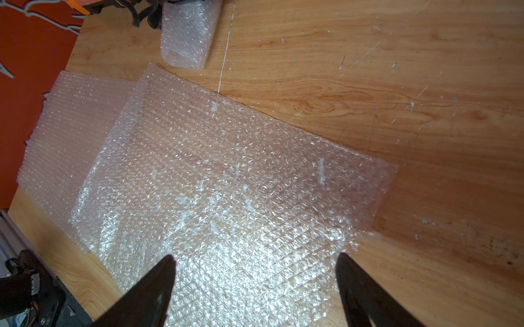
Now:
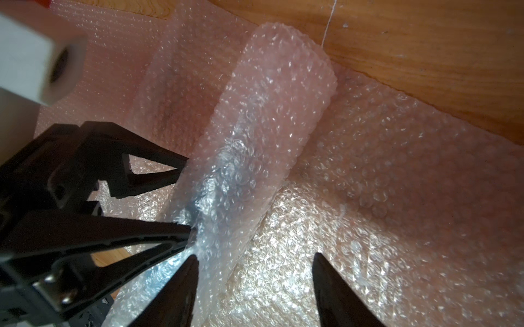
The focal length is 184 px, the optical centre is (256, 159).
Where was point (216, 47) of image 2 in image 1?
[166, 95]
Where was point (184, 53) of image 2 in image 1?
[147, 100]
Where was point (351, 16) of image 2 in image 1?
[233, 74]
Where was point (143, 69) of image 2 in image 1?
[120, 112]
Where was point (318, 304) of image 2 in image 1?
on the gripper
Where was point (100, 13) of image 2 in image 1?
[95, 80]
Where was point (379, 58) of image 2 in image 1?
[245, 93]
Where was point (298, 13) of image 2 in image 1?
[209, 74]
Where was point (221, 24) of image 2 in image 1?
[170, 82]
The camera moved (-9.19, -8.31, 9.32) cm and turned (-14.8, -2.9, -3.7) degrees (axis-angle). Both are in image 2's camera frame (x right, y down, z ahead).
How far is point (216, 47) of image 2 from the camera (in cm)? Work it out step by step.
In image 1: (166, 95)
Lens distortion: small, but non-square pixels can throw off triangulation
Estimated depth ≈ 20.8 cm
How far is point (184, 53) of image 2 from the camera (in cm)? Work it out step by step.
In image 1: (147, 100)
Lens distortion: small, but non-square pixels can throw off triangulation
Estimated depth ≈ 22.9 cm
